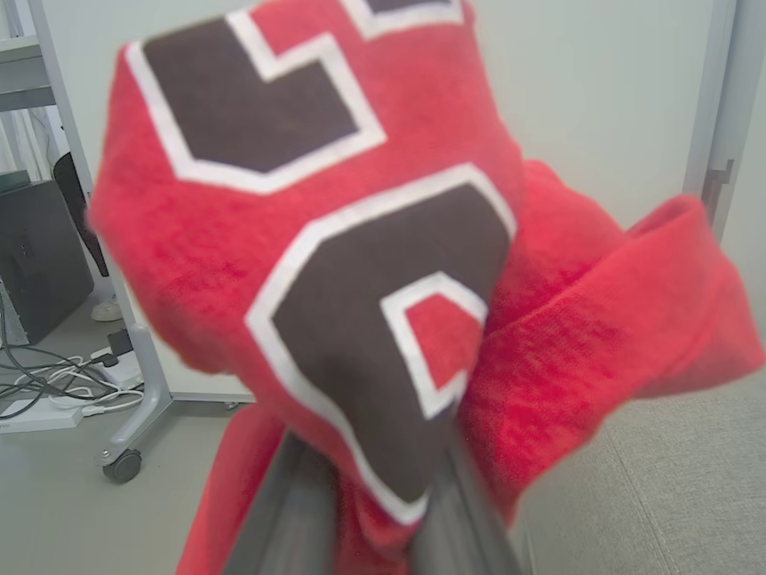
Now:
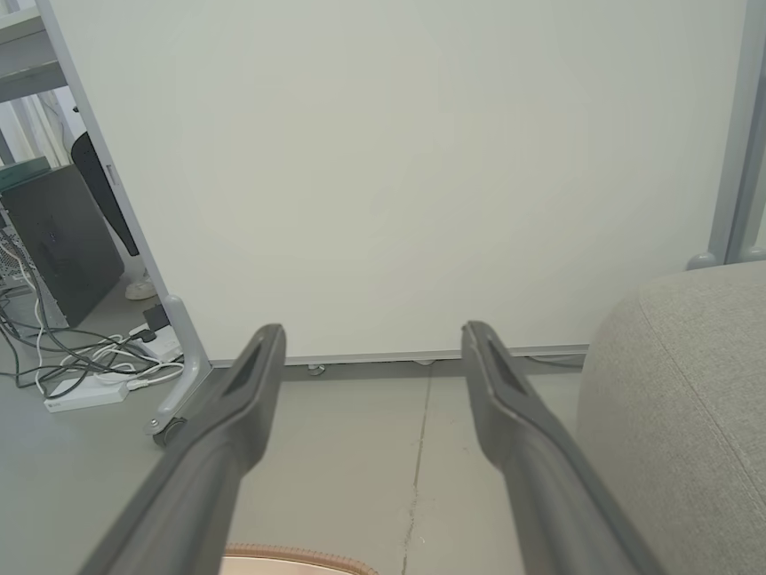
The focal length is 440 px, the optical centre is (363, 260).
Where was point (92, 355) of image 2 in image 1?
[49, 376]
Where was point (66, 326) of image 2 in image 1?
[25, 343]
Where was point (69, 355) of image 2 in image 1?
[24, 375]
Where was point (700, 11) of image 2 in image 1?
[657, 104]
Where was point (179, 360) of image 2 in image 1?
[140, 388]
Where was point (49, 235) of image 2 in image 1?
[19, 249]
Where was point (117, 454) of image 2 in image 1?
[64, 484]
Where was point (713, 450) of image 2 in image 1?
[634, 526]
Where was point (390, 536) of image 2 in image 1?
out of view
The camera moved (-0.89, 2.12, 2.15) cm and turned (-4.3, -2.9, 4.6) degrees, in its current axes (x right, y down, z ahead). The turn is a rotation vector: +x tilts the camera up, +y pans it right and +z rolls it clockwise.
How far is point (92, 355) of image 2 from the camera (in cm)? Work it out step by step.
Same point in image 1: (49, 376)
Lens distortion: small
Without the rotation = (49, 376) rotated by (4.3, 2.9, -4.6) degrees = (95, 361)
Parallax in y = 361 - 355 = 6 px, too small to triangulate
Depth ≈ 114.0 cm
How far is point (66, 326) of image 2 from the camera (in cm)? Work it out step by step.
Same point in image 1: (25, 343)
Lens distortion: small
Without the rotation = (25, 343) rotated by (4.3, 2.9, -4.6) degrees = (69, 331)
Parallax in y = 331 - 326 = 5 px, too small to triangulate
Depth ≈ 131.9 cm
